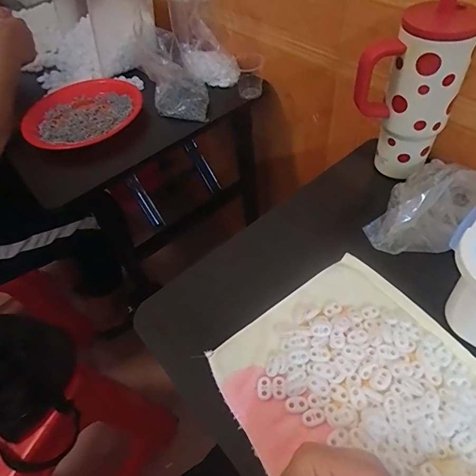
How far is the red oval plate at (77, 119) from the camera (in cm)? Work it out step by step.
Edges: (20, 129), (142, 99)
Actual size ≈ 25.9 cm
Apparent size = √((142 - 20)² + (129 - 99)²) = 126 px
Focal length ≈ 370 px
Depth = focal length · actual size / apparent size = 370 · 25.9 / 126 = 76.1 cm
